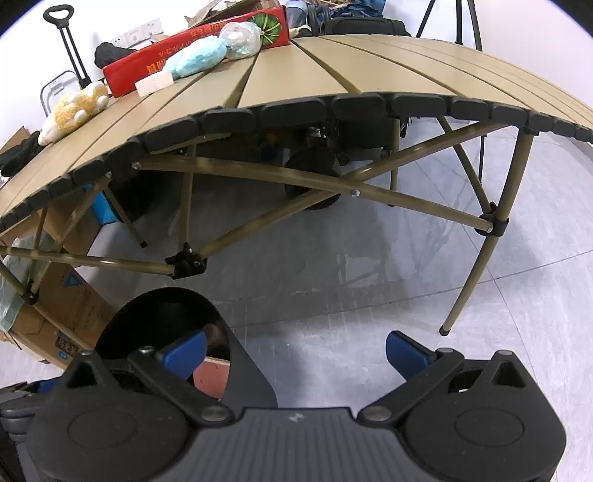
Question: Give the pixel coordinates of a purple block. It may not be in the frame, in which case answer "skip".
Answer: skip

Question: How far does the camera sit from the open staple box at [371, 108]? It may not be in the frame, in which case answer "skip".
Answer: skip

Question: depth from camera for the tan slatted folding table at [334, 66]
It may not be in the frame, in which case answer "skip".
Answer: 15.5 centimetres

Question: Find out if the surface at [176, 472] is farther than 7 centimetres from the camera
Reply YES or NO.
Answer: NO

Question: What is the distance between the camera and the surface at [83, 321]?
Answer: 52.0 centimetres

